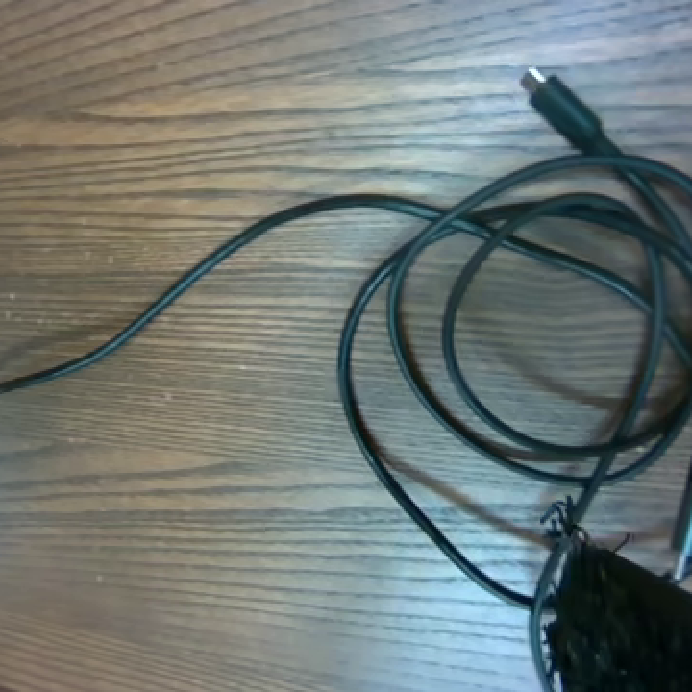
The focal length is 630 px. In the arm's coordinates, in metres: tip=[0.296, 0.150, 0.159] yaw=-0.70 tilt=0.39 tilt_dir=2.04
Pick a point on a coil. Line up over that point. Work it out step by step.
Coil: pixel (552, 329)
Spot straight below the gripper: (410, 322)
Offset right in the picture: about 0.051 m
Offset up in the picture: about 0.003 m
Picture right, in the arm's axes = (cos(yaw), sin(yaw)) = (cos(-0.70), sin(-0.70)) = (0.765, -0.644)
Picture up, in the arm's axes = (-sin(yaw), cos(yaw)) = (0.644, 0.765)
Move = offset right * picture right + offset up * picture up = 0.051 * (0.765, -0.644) + 0.003 * (0.644, 0.765) = (0.041, -0.031) m
Target = tip + move = (0.296, 0.150) + (0.041, -0.031) = (0.337, 0.119) m
Distance to move = sqrt(0.041^2 + (-0.031)^2) = 0.051 m
Lined up to begin with (within 0.02 m)? 0.051 >= 0.02, so no
